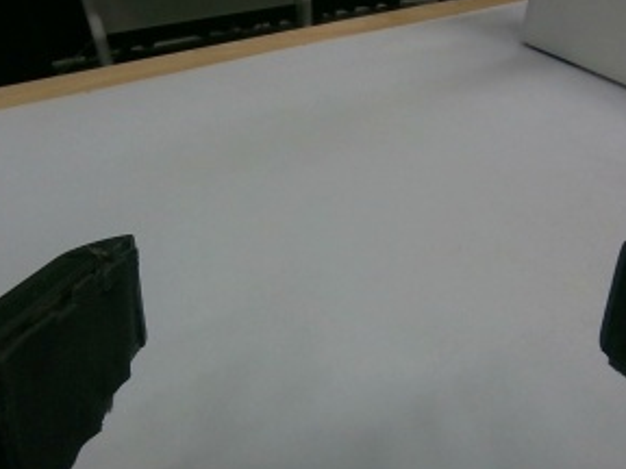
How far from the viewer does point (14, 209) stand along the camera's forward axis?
0.849 feet

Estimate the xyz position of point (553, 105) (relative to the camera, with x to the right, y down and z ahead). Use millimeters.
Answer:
(187, -101, 360)

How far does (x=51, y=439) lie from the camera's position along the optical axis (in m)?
0.07

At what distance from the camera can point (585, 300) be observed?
21.3 cm

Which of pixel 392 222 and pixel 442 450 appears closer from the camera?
pixel 442 450

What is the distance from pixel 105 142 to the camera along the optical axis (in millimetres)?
313

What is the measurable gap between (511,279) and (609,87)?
265 mm

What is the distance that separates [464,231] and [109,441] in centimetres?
18.9

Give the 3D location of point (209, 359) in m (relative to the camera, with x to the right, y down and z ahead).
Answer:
(-0.041, 0.050, 0.189)

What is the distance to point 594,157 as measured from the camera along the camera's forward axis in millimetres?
305

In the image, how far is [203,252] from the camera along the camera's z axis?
23.5cm

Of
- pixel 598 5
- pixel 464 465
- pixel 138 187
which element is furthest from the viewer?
pixel 598 5

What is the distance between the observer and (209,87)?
375 millimetres

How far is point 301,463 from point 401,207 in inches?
5.91

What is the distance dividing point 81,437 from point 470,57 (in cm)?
44.6

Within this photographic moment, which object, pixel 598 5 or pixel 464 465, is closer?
pixel 464 465

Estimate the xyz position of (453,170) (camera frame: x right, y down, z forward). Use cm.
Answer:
(8.7, -4.0, 29.1)

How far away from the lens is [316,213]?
0.848ft

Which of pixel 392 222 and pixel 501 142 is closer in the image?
pixel 392 222

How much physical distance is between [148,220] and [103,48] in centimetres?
150.5

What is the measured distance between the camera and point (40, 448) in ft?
0.21

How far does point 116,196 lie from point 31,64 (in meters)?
1.54

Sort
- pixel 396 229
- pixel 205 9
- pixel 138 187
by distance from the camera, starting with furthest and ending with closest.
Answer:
1. pixel 205 9
2. pixel 138 187
3. pixel 396 229
